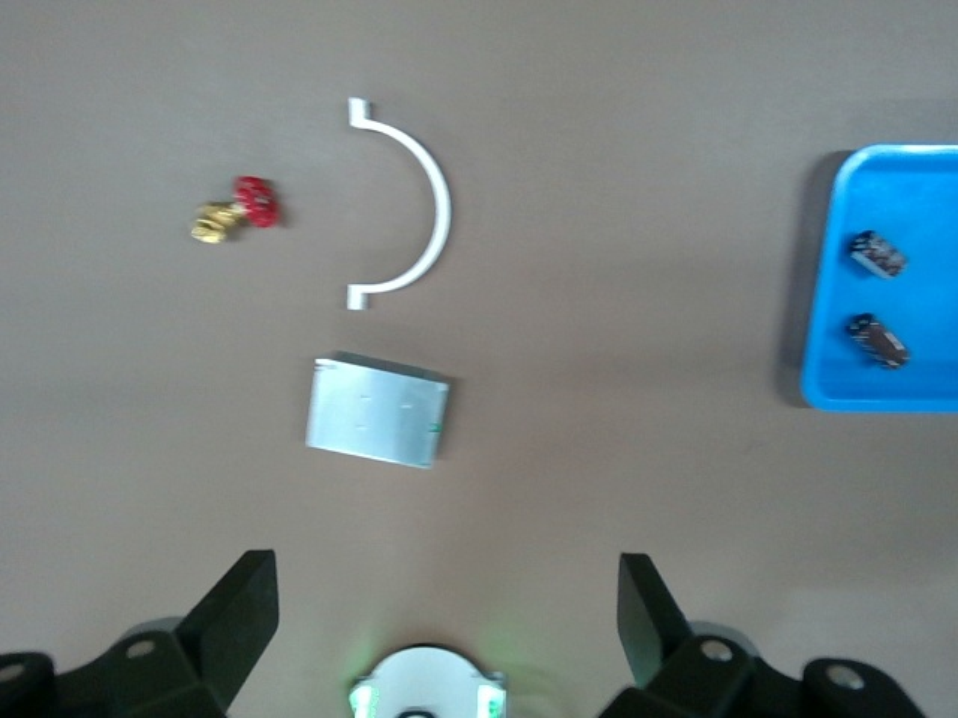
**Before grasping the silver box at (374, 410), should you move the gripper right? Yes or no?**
No.

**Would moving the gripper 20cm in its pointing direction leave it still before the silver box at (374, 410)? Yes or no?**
Yes.

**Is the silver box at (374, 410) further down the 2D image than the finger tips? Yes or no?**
No.

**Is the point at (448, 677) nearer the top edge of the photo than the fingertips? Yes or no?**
No.

